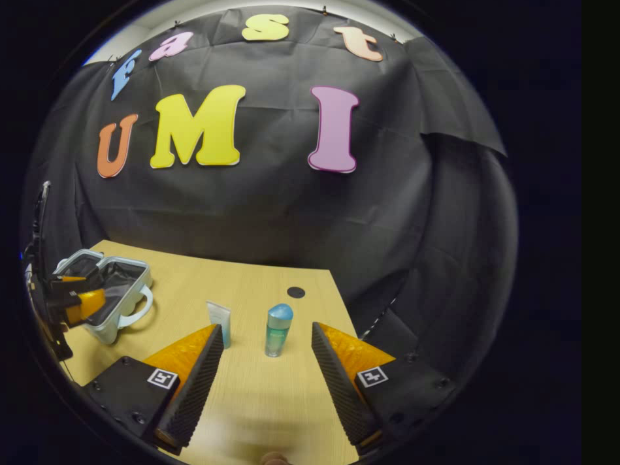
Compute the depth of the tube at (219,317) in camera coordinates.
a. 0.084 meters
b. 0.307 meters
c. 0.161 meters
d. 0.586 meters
b
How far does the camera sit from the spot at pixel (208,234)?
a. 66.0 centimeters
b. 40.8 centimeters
a
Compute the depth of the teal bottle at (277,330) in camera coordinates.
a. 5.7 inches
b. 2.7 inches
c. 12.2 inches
c
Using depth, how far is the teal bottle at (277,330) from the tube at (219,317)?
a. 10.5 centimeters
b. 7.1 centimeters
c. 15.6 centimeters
a
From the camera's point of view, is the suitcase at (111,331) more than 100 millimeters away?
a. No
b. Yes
b
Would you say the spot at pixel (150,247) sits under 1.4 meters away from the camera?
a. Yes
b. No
a
